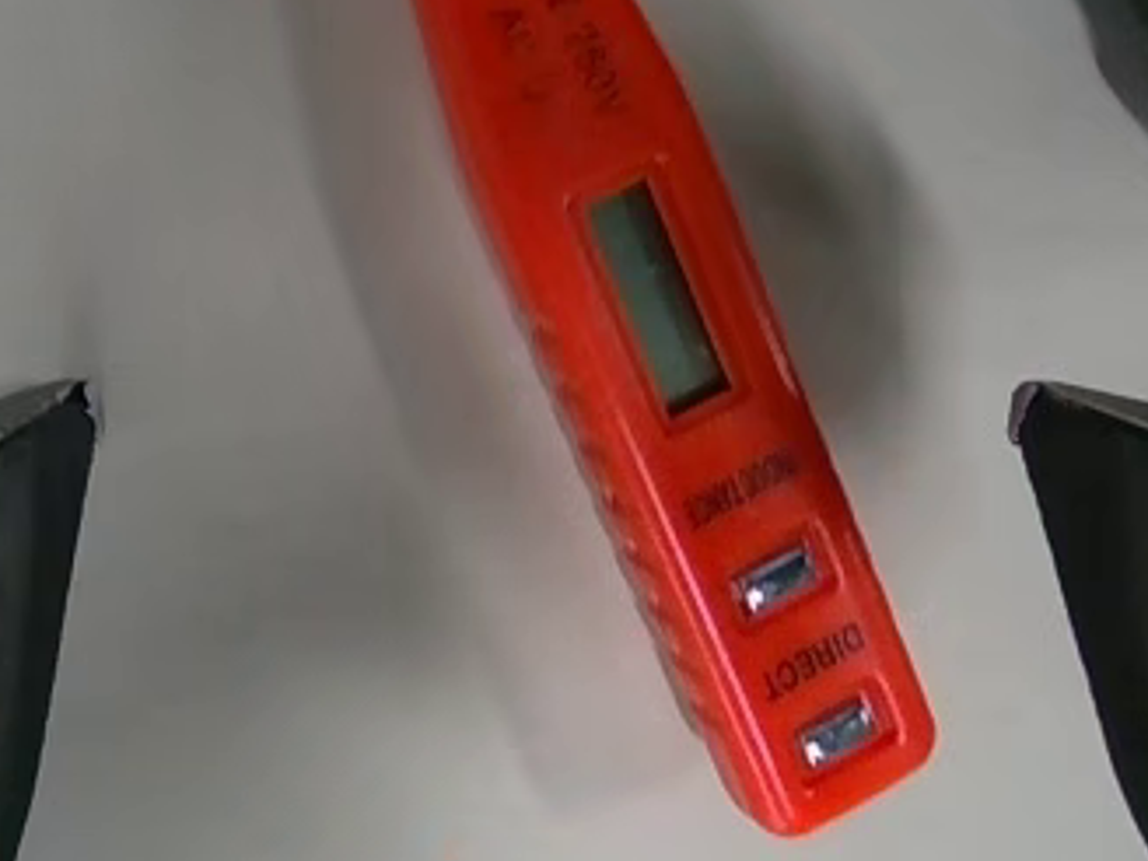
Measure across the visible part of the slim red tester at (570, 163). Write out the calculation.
Real span ≈ 1.6 cm
Endpoints: (476, 202), (690, 115)
Span in pixels = √((690 − 476)² + (202 − 115)²) = 231 px
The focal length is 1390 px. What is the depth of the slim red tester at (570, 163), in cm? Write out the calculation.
Depth = focal length × real span / span in pixels = 1390 × 1.6 / 231 = 9.6 cm
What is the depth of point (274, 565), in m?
0.109
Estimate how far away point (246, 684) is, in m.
0.110
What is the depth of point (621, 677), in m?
0.119
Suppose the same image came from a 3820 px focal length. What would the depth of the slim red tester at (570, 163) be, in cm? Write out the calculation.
Depth = focal length × real span / span in pixels = 3820 × 1.6 / 231 = 26.5 cm
